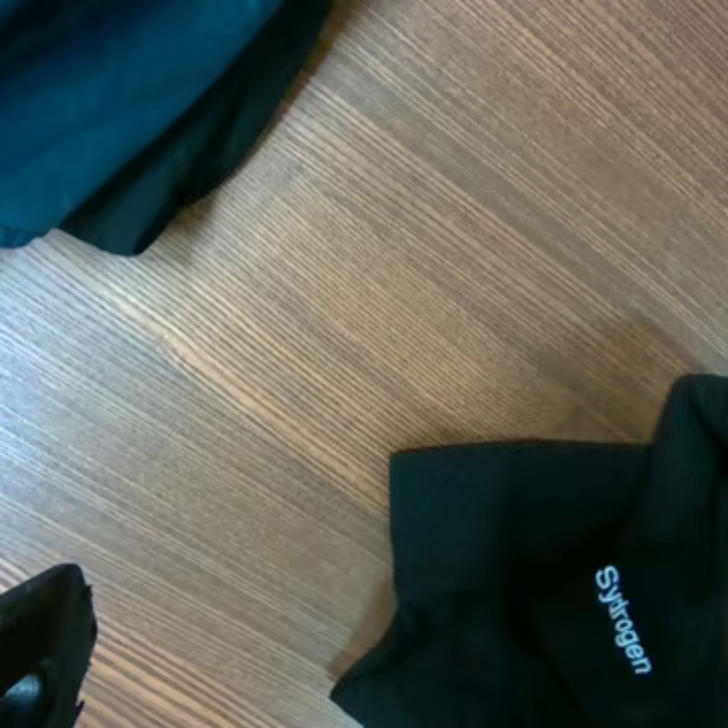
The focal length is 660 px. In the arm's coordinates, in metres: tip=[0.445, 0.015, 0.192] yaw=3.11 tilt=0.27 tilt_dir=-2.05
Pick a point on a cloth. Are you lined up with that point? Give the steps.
Cloth: pixel (579, 547)
Spot straight below the gripper: (358, 346)
Gap right in the picture ≈ 0.101 m
Gap up in the picture ≈ -0.092 m
Picture right, in the arm's axes = (cos(yaw), sin(yaw)) = (cos(3.11), sin(3.11)) = (-1.000, 0.032)
Picture up, in the arm's axes = (-sin(yaw), cos(yaw)) = (-0.032, -1.000)
Move = gap right × picture right + gap up × picture up = 0.101 × (-1.000, 0.032) + (-0.092) × (-0.032, -1.000) = (-0.098, 0.095) m
Goal = tip + move = (0.445, 0.015) + (-0.098, 0.095) = (0.347, 0.110) m
Length of the move = √((-0.098)² + 0.095²) = 0.136 m
Lined up (within 0.02 m)? 0.136 ≥ 0.02, so no
